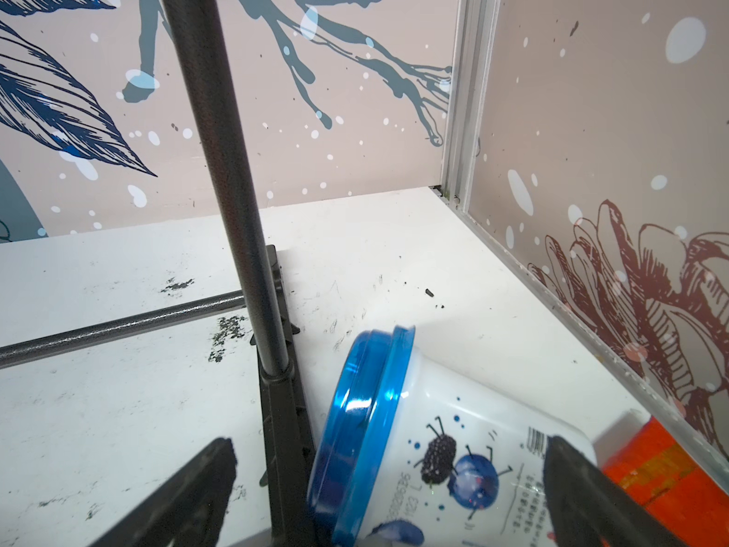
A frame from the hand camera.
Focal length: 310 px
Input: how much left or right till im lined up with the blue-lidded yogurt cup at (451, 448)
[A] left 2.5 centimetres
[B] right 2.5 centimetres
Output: B
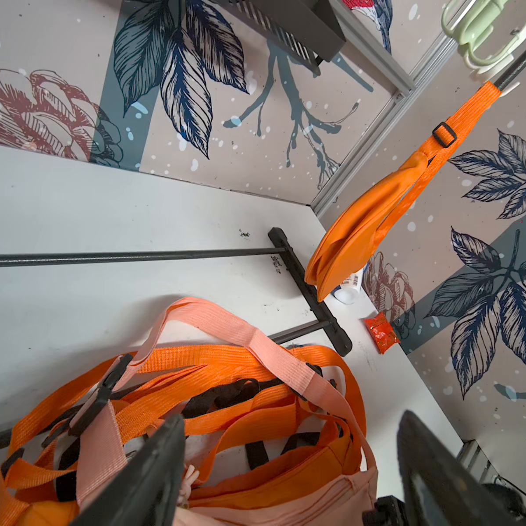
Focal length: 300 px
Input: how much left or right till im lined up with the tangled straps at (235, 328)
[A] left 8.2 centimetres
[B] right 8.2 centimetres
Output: A
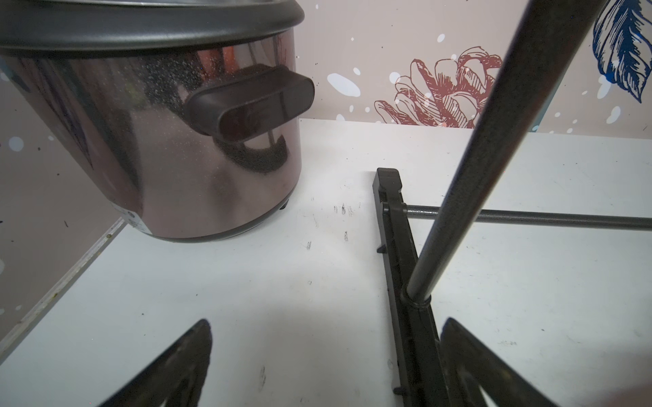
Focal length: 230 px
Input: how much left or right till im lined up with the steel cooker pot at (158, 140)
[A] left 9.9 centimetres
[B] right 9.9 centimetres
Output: A
